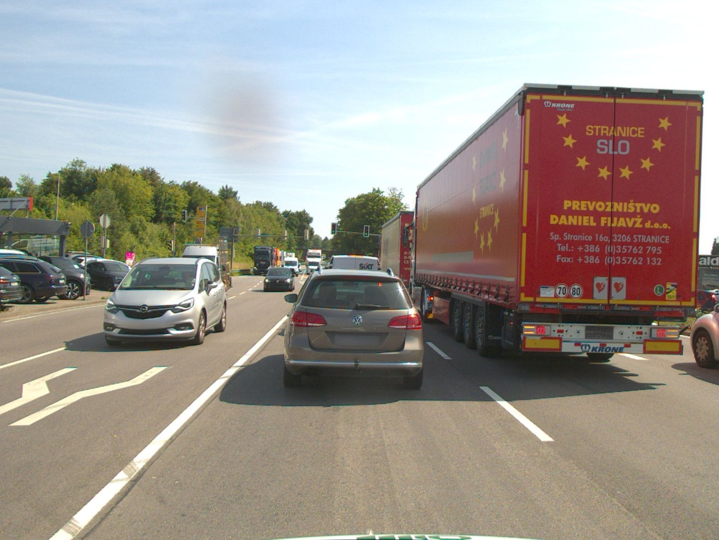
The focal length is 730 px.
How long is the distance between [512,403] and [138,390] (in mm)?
4477

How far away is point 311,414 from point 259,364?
379 cm

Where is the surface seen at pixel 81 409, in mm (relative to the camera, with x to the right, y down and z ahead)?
(-2922, 1392, 7693)

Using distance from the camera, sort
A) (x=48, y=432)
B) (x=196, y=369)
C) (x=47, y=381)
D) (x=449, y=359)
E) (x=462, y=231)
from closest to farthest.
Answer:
1. (x=48, y=432)
2. (x=47, y=381)
3. (x=196, y=369)
4. (x=449, y=359)
5. (x=462, y=231)

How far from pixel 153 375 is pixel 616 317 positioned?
7176 mm

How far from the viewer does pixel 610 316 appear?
11.9 metres

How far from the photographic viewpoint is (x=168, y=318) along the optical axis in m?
13.9

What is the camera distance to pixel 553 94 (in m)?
10.0

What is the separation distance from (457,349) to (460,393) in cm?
497

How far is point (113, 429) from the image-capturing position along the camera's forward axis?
6.81m

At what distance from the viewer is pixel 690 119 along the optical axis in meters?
10.1

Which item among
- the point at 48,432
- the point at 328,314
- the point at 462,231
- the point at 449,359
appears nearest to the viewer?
the point at 48,432

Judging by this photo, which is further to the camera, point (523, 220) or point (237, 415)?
point (523, 220)

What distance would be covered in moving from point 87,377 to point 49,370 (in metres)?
0.99

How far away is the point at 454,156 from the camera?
16.3 metres

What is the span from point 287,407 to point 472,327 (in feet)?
23.5

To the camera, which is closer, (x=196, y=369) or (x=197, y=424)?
(x=197, y=424)

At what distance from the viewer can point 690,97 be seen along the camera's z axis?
1006cm

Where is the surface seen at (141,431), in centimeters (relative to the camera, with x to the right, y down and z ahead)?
(-200, 141, 673)

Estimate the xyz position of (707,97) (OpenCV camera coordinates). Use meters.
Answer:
(4.89, -2.31, 10.08)

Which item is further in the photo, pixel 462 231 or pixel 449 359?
pixel 462 231

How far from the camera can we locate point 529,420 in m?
7.33

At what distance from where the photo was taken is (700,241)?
10.1 metres
